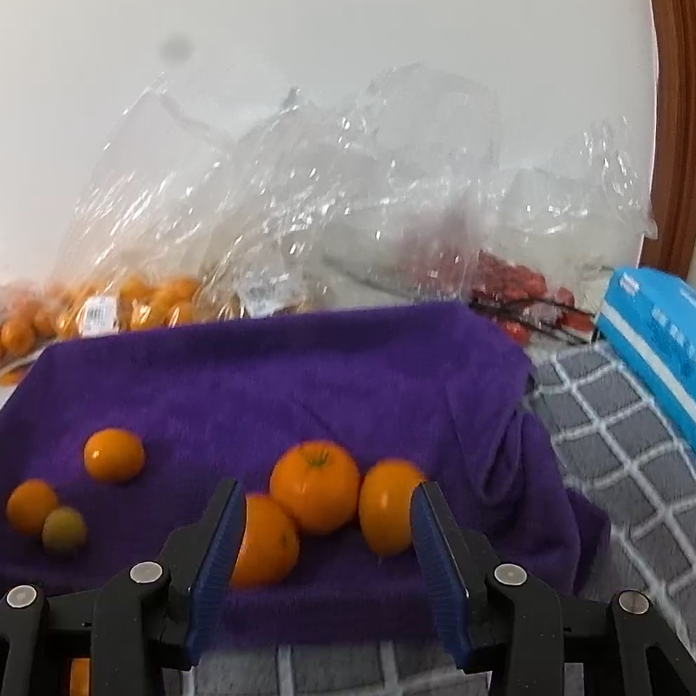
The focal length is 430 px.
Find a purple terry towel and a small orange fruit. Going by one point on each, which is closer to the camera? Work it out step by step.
Purple terry towel: at (426, 386), depth ≈ 27.6 cm
Small orange fruit: at (314, 481), depth ≈ 18.2 cm
Comparison: 18.2 < 27.6
Closer: small orange fruit
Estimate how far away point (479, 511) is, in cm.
19.3
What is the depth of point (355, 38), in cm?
31.5
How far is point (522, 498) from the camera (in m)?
0.18
